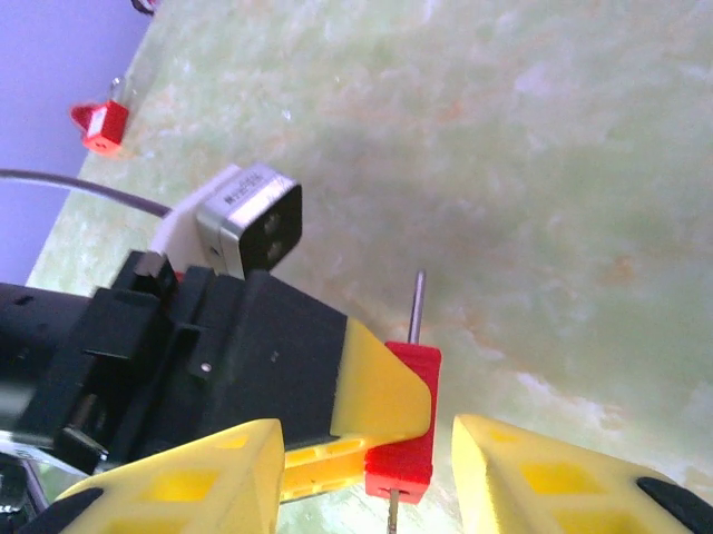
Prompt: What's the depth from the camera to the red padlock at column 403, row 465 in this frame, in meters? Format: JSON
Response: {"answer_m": 0.129}

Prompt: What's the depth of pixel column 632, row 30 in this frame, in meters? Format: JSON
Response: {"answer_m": 0.199}

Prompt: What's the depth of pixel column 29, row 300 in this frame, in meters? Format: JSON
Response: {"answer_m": 0.139}

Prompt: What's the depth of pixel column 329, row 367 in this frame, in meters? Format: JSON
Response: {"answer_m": 0.120}

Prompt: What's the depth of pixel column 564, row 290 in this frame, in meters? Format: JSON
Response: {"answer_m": 0.185}

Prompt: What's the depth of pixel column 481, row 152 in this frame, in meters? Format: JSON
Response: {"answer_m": 0.224}

